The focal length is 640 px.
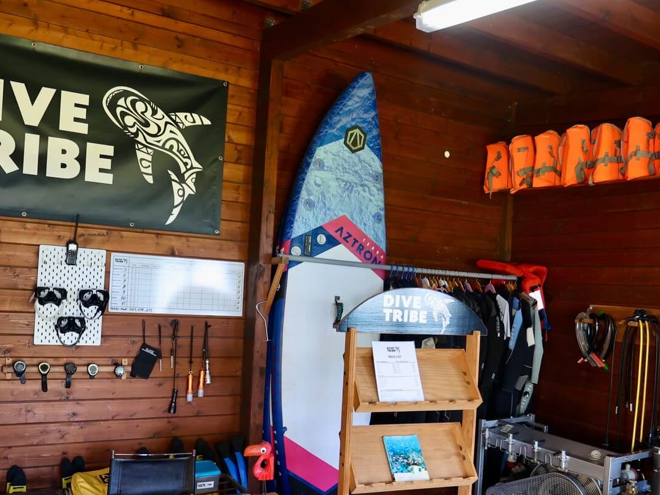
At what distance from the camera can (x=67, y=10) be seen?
10.9 feet

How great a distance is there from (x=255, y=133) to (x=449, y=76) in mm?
1628

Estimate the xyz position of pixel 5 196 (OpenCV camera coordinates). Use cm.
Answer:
(-157, -24, 314)

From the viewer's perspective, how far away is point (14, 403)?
3.14 meters

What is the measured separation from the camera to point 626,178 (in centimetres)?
379

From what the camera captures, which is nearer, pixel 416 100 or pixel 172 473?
pixel 172 473

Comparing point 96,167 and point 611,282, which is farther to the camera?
point 611,282

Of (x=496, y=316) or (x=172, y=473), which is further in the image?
(x=496, y=316)

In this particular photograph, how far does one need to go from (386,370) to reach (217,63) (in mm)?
2066

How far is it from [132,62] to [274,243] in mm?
1236

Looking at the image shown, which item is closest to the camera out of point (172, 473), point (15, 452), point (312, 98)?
point (172, 473)

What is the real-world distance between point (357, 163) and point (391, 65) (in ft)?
2.73

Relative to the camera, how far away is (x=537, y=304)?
171 inches

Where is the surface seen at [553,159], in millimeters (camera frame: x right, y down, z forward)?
(1455, -565, 4183)

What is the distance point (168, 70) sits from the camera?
3556 mm

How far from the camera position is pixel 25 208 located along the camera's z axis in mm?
3184

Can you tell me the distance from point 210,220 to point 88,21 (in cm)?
117

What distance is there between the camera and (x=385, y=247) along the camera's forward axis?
13.4 ft

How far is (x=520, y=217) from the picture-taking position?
16.3ft

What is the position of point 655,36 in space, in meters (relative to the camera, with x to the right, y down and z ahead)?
(1.74, -1.12, 3.48)

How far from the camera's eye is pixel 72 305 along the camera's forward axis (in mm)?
3268

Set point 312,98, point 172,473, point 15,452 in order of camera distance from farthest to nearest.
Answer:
point 312,98 > point 15,452 > point 172,473

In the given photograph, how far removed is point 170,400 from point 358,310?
1443 mm
